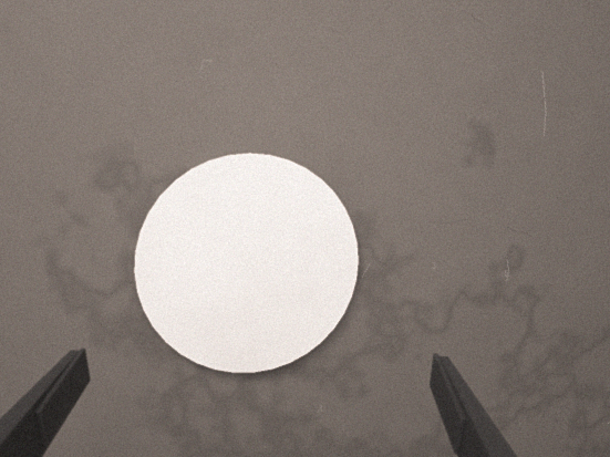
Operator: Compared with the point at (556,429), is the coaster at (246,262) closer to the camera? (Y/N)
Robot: Y.
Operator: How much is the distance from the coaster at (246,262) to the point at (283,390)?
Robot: 2.2 inches.
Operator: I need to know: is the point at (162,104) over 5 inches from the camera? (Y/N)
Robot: Y.
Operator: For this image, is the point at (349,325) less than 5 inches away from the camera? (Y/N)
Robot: N.
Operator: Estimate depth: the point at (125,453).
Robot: 7.4 inches.
